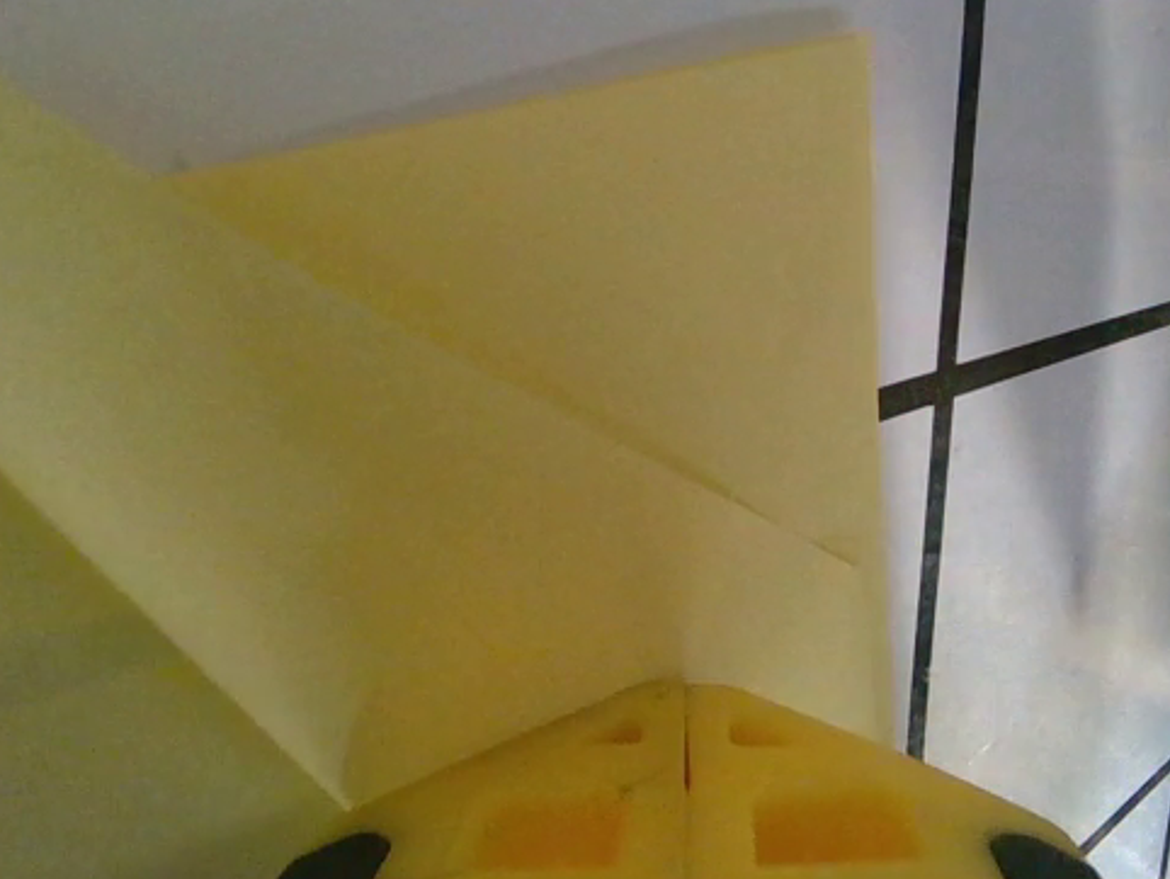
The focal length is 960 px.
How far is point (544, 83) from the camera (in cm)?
7.0
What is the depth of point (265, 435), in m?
0.06
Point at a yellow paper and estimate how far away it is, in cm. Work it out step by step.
Pixel: (411, 564)
Edge pixels: (224, 687), (421, 338)
Span in the image = sqrt((421 - 224)^2 + (687 - 338)^2) = 401 px
Real span: about 2.7 cm
Distance = focal length * real span / span in the image = 960 * 2.7 / 401 = 6.5 cm
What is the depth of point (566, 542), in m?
0.08
